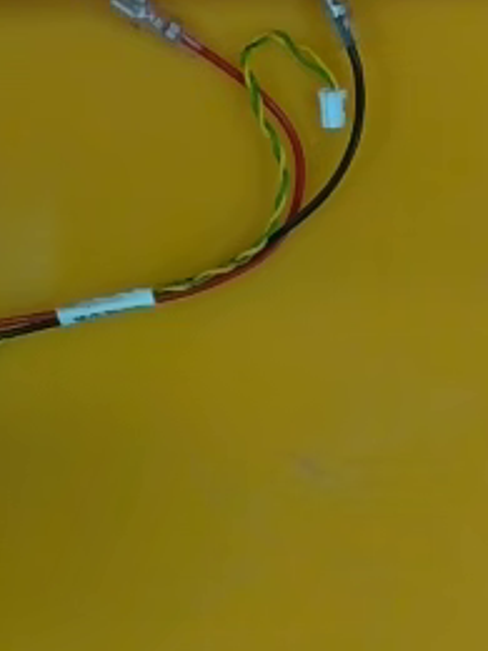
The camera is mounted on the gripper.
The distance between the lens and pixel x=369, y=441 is 24.3 centimeters.
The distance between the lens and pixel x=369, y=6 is 20.1 centimeters.
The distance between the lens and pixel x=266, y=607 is 26.7 centimeters.
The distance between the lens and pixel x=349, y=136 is 21.2 centimeters.
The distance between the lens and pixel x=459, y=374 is 23.3 centimeters.
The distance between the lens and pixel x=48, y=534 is 26.4 centimeters.
